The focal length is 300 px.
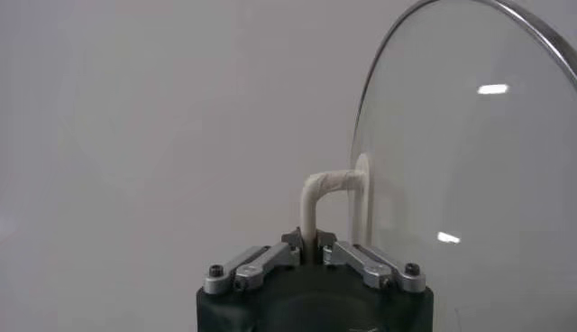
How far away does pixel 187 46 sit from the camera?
0.554 metres

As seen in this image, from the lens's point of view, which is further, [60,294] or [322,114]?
[60,294]

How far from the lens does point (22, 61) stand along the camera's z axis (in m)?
0.582

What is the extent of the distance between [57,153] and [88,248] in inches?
7.81

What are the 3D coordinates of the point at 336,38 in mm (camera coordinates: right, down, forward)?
(82, -226, 505)

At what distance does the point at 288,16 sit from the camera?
0.521 meters

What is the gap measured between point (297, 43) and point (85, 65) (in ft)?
1.354

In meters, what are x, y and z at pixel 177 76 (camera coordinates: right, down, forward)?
(-0.210, -0.178, 0.558)

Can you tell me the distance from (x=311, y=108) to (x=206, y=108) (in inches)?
7.73

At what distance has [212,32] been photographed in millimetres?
547

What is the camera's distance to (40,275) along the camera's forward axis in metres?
0.608

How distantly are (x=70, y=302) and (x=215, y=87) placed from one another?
528 mm

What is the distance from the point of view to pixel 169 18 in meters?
0.556

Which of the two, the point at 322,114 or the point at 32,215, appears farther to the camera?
the point at 32,215

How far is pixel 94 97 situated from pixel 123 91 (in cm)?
5.8

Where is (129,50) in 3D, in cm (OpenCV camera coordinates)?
(-30.6, -23.1, 56.6)

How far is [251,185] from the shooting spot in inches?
21.14

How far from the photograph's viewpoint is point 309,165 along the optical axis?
0.516 metres

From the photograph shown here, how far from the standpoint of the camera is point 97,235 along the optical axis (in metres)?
0.591

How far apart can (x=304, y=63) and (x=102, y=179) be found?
1.479 ft
